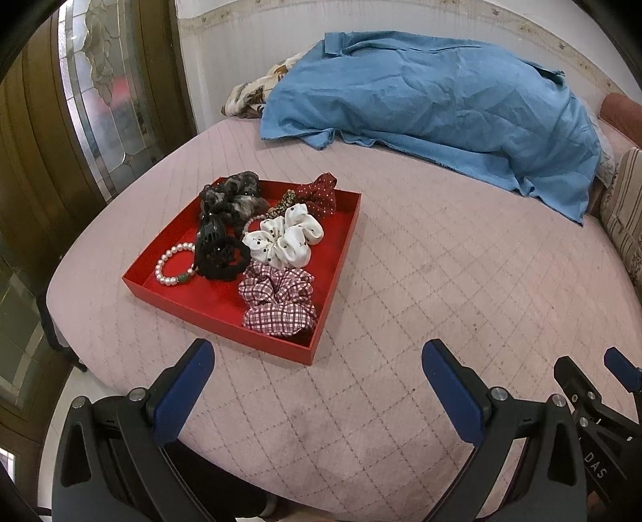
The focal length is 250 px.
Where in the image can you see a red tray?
(337, 257)

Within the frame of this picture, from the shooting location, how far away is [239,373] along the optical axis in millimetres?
199

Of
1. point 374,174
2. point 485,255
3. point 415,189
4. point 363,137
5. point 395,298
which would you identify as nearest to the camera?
point 395,298

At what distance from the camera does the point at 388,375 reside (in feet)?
0.649

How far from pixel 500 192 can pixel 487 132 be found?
157mm

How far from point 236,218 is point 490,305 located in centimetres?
33.4

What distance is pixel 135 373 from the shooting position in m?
0.191

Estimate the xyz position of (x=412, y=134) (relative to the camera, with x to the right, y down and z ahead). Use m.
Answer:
(0.229, -0.332, 0.512)

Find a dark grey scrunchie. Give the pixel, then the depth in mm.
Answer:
(233, 197), 320 mm

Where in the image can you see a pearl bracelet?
(173, 261)

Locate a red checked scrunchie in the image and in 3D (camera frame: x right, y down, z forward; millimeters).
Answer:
(277, 301), at (-38, 29, 219)

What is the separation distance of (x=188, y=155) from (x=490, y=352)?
760 mm

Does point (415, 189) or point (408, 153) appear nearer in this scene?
point (415, 189)

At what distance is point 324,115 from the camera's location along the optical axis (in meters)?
0.539

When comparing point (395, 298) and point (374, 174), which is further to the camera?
point (374, 174)

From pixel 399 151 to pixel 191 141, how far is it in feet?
2.061

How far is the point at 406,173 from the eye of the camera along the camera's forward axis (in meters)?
0.451

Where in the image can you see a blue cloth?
(433,105)

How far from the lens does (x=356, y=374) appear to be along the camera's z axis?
0.200 meters

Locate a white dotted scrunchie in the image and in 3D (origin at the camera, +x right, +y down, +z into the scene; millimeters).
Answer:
(285, 237), at (-33, -31, 241)

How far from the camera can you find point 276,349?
199mm

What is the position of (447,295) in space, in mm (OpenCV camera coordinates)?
(147, 31, 256)

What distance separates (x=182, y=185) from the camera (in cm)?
44.1
